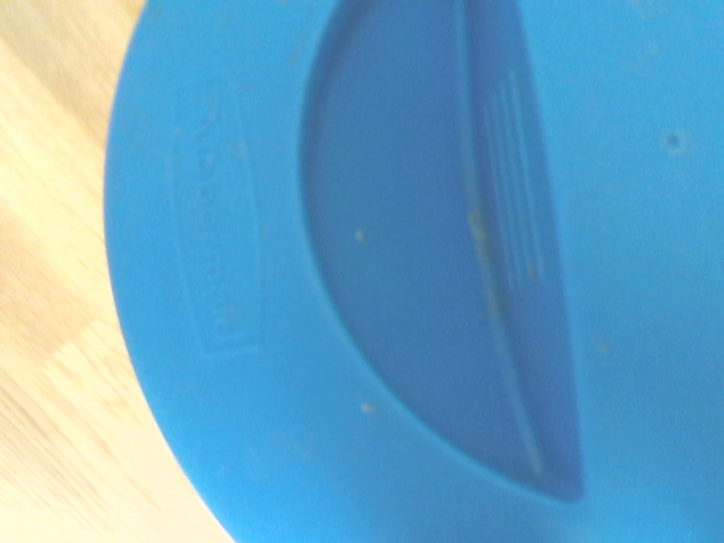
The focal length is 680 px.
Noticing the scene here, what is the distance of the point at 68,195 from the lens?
0.358 metres

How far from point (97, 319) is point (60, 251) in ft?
0.135

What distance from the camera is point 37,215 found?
0.356m

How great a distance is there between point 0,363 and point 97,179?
0.361 ft

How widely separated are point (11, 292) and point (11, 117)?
89mm

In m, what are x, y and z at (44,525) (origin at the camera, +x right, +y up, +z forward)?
(-0.181, -0.148, 0.392)

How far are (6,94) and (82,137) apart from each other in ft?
0.130

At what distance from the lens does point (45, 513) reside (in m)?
0.390

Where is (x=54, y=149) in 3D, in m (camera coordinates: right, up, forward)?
(-0.157, 0.059, 0.353)

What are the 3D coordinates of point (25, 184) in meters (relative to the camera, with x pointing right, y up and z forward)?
(-0.172, 0.041, 0.352)

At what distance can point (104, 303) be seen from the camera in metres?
0.373

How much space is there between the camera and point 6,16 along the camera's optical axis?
33.8cm

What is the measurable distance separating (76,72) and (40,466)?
214 millimetres

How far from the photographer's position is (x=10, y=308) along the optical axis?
14.19 inches

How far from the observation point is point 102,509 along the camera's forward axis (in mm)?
396

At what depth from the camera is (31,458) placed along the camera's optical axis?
38.1 centimetres

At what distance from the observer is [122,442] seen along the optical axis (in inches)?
15.33

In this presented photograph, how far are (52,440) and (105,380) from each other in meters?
0.045
